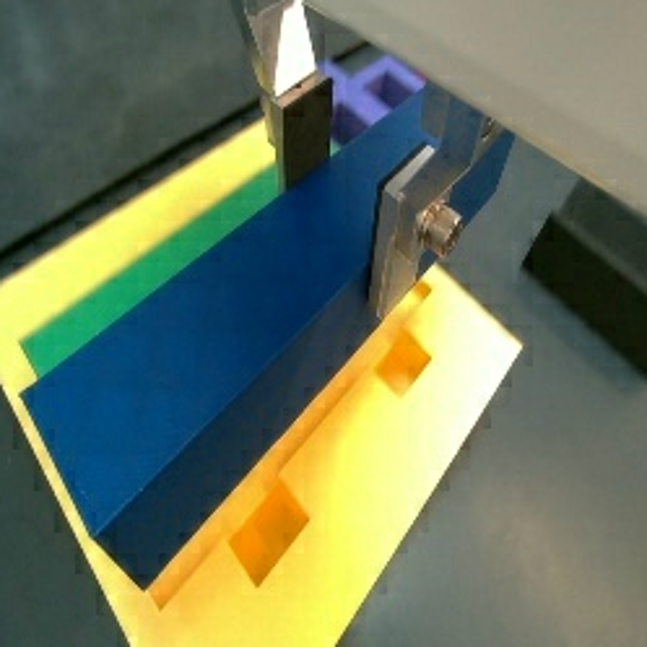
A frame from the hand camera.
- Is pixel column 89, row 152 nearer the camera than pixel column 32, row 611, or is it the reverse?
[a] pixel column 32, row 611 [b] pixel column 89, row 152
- [a]
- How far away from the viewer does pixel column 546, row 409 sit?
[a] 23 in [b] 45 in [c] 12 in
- [c]
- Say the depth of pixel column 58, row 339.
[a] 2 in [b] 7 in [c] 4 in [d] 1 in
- [b]
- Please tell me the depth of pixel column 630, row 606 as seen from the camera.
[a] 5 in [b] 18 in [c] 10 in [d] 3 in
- [c]
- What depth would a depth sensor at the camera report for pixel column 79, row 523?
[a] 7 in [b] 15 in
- [a]
